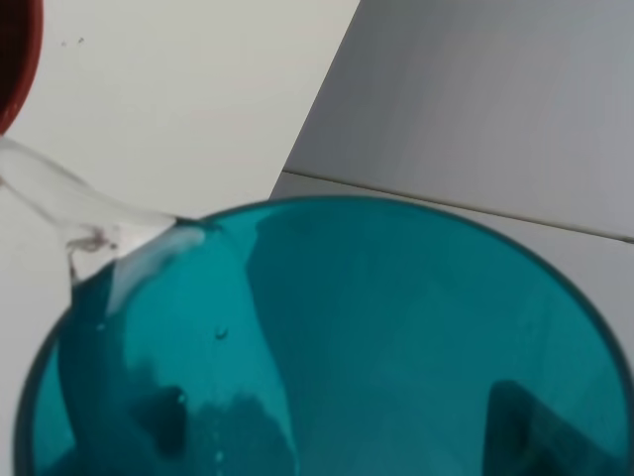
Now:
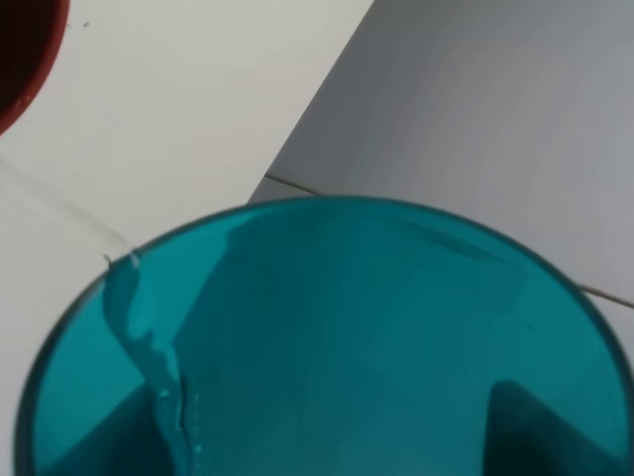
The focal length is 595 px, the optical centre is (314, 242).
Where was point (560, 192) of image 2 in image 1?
[588, 147]
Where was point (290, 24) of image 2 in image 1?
[287, 13]
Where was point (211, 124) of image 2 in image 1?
[220, 123]
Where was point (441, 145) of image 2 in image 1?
[459, 115]
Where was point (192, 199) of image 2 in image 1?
[211, 200]
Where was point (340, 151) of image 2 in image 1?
[357, 136]
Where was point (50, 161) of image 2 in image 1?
[63, 177]
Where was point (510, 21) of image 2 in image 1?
out of view
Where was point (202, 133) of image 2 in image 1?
[212, 133]
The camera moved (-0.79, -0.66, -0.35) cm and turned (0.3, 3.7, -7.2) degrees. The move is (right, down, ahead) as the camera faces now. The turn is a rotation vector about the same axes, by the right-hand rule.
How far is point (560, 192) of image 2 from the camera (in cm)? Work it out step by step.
Match in image 1: (588, 147)
Lens distortion: small
Without the rotation = (588, 147) rotated by (-0.3, -3.7, 7.2) degrees = (552, 184)
Disparity in x = 552 − 560 = -8 px, too small to triangulate
Estimated depth ≈ 49.5 cm
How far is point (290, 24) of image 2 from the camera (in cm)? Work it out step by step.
Match in image 1: (287, 13)
Lens distortion: small
Without the rotation = (287, 13) rotated by (-0.3, -3.7, 7.2) degrees = (277, 12)
Disparity in x = 277 − 290 = -13 px
Pixels from centre = 277 − 314 = -37 px
Depth = (focal length × move right − pixels from centre × move ahead) / disparity = (595 × (-0.79) − (-37) × (-0.35)) / (-13) = (-470.05 − 12.95) / (-13) = -483 / (-13) = 37.2 cm
